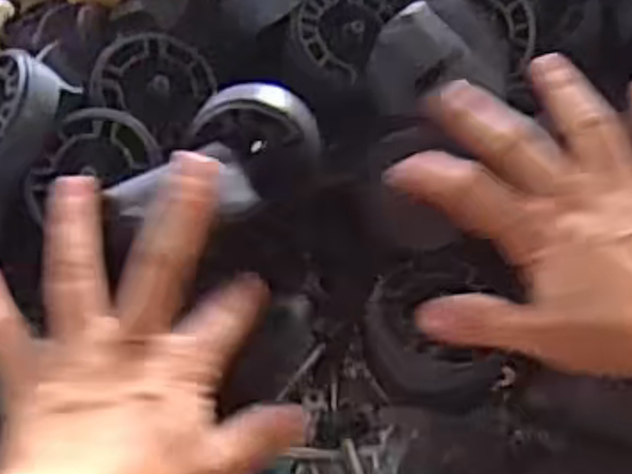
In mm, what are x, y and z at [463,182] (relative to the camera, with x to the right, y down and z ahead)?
(65, -25, 447)

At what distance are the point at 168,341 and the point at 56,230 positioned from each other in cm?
7.0

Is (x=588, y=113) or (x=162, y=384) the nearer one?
(x=162, y=384)

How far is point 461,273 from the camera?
476mm

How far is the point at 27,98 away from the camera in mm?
452

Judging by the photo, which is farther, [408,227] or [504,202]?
[408,227]

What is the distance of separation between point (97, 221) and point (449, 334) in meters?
0.161

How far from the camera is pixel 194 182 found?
0.417 meters

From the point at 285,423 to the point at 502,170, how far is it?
0.473 ft

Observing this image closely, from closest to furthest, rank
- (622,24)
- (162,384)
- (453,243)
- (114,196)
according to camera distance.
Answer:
(162,384) → (114,196) → (453,243) → (622,24)

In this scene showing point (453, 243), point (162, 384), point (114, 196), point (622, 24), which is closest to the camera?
point (162, 384)

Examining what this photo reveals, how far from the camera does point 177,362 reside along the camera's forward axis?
0.389 meters

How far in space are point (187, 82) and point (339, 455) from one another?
0.201m

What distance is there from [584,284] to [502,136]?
0.080m

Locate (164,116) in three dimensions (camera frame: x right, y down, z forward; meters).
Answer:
(-0.075, -0.060, 0.489)

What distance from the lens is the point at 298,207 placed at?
48.8cm

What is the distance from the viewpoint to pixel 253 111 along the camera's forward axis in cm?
46.3

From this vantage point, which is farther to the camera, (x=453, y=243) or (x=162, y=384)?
(x=453, y=243)

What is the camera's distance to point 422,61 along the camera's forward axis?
1.581 ft

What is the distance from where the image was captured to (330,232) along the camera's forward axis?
1.608 feet

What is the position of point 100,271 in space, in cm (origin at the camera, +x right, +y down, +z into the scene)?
(-9.0, 1.4, 41.0)

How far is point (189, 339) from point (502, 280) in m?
0.153

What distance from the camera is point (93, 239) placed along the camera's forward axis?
0.416 metres
